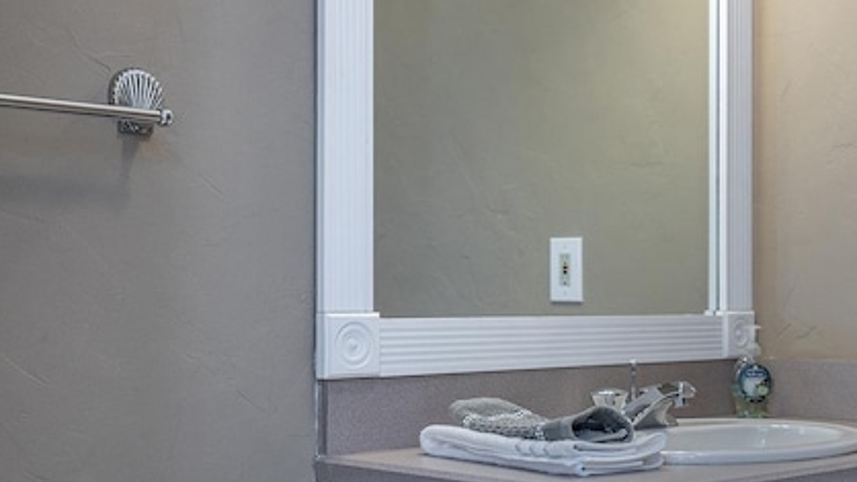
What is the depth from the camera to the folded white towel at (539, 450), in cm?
153.9
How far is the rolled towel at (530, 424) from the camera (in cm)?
163.6
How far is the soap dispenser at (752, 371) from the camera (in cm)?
225.4
